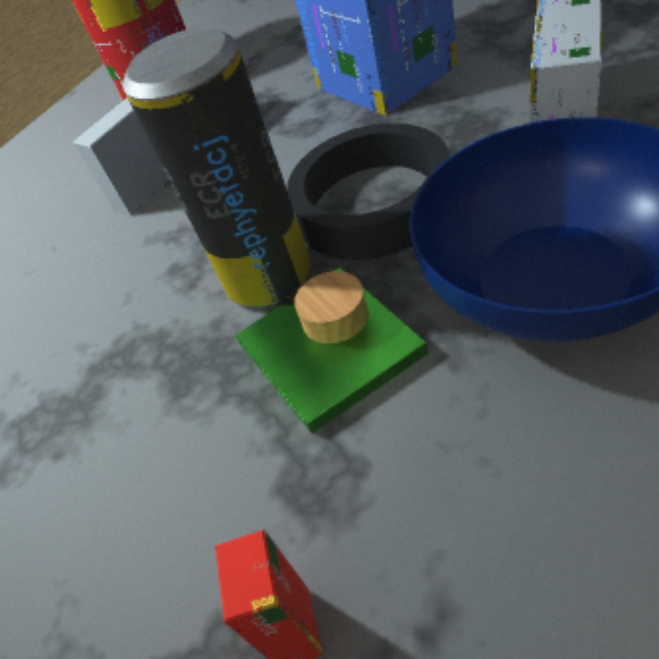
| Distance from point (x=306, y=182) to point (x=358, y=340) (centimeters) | 13 cm |
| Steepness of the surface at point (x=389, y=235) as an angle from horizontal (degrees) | 90 degrees |
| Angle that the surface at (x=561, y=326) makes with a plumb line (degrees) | 10 degrees |
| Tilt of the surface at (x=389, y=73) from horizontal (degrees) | 89 degrees |
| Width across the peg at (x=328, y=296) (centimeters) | 3 cm |
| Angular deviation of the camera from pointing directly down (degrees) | 44 degrees |
